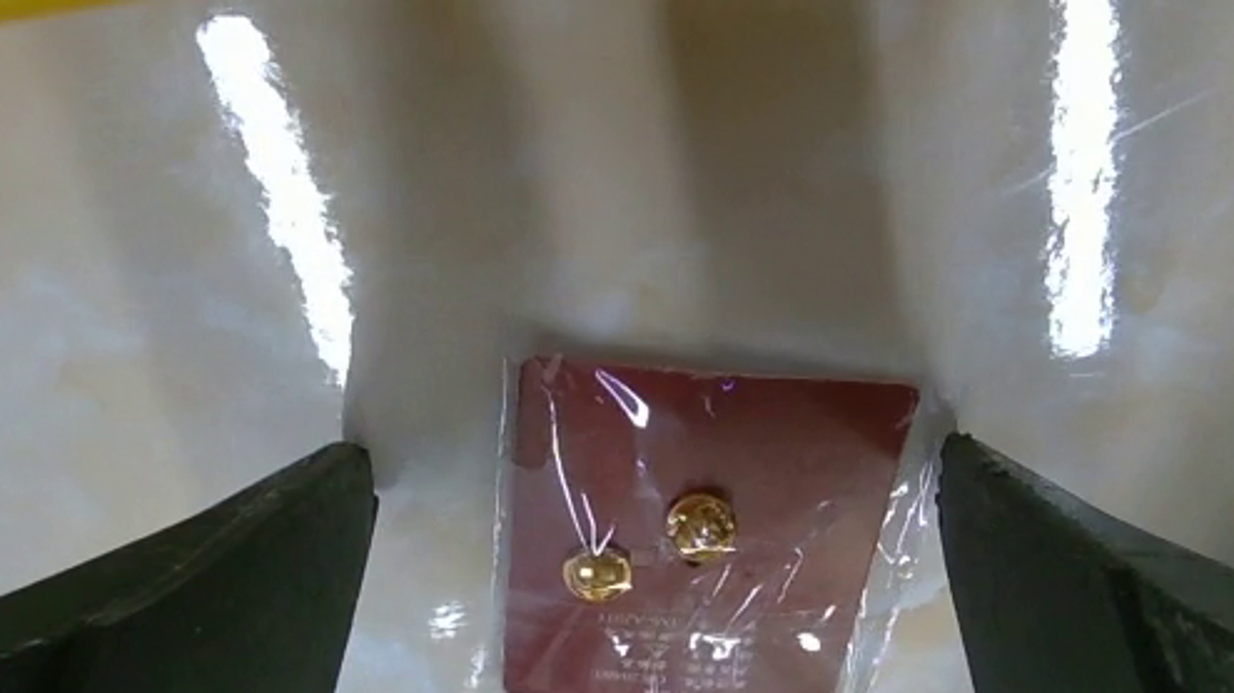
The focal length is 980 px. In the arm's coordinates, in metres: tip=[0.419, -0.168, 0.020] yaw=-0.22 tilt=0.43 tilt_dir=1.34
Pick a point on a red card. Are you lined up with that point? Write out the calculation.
Red card: pixel (701, 534)
Where the gripper would land: (649, 465)
Offset right in the picture ≈ 0.008 m
Offset up in the picture ≈ -0.013 m
Picture right, in the arm's axes = (cos(yaw), sin(yaw)) = (cos(-0.22), sin(-0.22)) = (0.976, -0.218)
Picture up, in the arm's axes = (-sin(yaw), cos(yaw)) = (0.218, 0.976)
Move = offset right × picture right + offset up × picture up = 0.008 × (0.976, -0.218) + (-0.013) × (0.218, 0.976) = (0.005, -0.014) m
New position = tip + move = (0.419, -0.168) + (0.005, -0.014) = (0.424, -0.182) m
Length of the move = √(0.005² + (-0.014)²) = 0.015 m
Lined up (within 0.02 m)? 0.015 < 0.02, so yes
